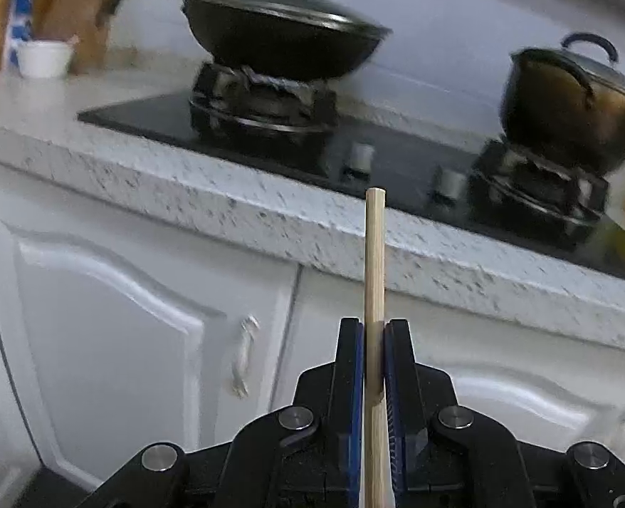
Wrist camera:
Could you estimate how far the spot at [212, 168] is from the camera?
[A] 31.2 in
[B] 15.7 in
B

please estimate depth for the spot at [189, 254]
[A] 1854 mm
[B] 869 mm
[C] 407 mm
C

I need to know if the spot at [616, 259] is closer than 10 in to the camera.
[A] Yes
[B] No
B

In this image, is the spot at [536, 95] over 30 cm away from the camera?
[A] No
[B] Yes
B

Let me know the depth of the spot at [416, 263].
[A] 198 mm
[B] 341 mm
B

